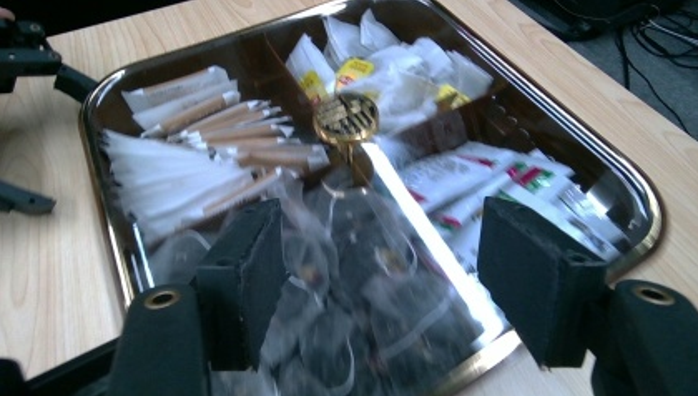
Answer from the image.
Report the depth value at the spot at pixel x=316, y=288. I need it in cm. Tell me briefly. 16.9 cm from the camera.
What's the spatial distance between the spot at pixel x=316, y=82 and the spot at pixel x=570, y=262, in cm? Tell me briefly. It's about 21.4 cm.
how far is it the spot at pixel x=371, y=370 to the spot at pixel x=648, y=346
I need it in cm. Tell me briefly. My estimate is 11.8 cm.
